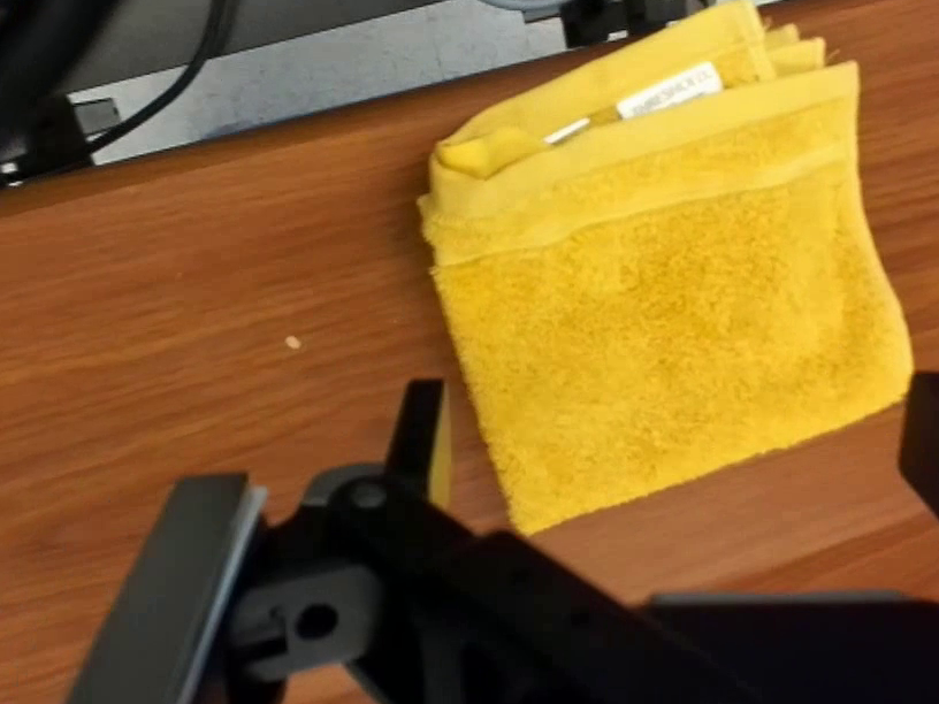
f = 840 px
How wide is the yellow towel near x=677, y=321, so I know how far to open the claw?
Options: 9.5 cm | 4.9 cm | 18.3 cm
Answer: 18.3 cm
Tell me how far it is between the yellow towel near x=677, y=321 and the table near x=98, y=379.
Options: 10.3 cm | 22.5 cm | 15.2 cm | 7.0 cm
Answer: 22.5 cm
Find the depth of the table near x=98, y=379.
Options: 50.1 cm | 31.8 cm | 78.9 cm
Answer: 31.8 cm
